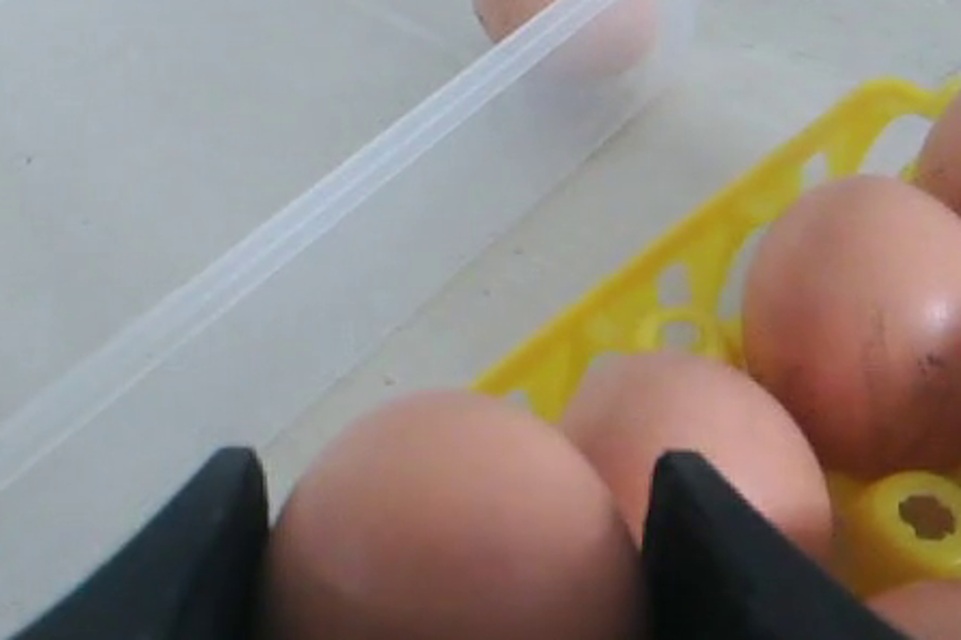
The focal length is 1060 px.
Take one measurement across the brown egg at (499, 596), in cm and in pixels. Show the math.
Real size ≈ 3.6 cm
Edges: (261, 596), (645, 596)
Size in pixels = 645 - 261 = 384 px
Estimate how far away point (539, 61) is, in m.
0.242
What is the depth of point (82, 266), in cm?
28.4
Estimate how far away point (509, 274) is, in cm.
26.5
